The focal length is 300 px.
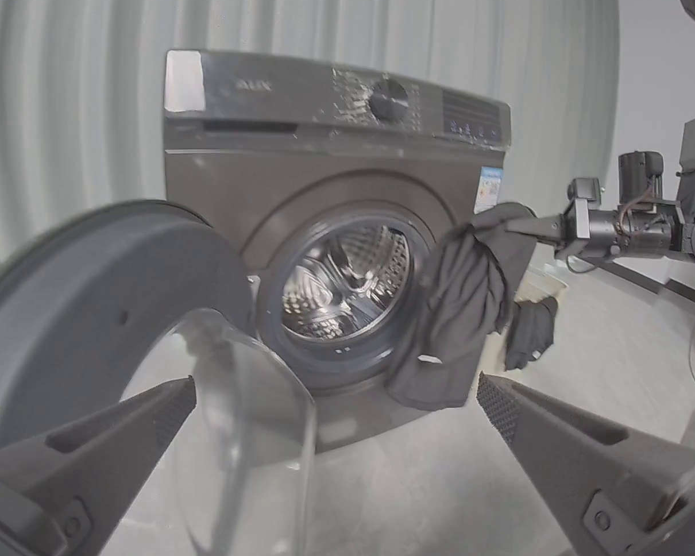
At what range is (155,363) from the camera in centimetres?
17.2

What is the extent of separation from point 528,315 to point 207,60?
3.040ft

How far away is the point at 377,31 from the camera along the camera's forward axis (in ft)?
2.447

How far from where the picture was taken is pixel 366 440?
0.780 meters

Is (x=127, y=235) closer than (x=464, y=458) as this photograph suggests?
Yes

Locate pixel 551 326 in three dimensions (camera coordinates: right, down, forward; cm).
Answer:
(64.1, 17.1, 85.0)

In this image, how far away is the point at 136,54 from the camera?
545mm

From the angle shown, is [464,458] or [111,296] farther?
[464,458]

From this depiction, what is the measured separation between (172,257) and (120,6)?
2.859 ft

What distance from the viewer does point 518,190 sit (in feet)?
4.633

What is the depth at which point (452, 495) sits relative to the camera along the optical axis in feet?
2.121

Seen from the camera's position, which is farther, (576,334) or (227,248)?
(576,334)

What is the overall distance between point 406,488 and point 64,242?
0.821m

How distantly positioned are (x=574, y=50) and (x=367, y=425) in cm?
212.0

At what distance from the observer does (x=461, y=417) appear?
865 millimetres

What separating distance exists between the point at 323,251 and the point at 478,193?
0.416 m

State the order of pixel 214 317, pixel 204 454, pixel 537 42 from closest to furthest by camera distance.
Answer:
pixel 214 317 < pixel 204 454 < pixel 537 42

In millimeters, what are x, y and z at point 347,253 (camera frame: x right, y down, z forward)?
(-1, -68, 842)

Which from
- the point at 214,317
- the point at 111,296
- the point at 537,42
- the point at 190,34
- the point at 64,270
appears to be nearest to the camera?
the point at 64,270

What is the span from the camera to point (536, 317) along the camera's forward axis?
82.3cm

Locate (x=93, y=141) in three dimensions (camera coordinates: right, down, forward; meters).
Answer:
(-0.705, -0.356, 0.600)

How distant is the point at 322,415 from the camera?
0.646 m

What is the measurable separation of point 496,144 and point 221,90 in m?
0.472
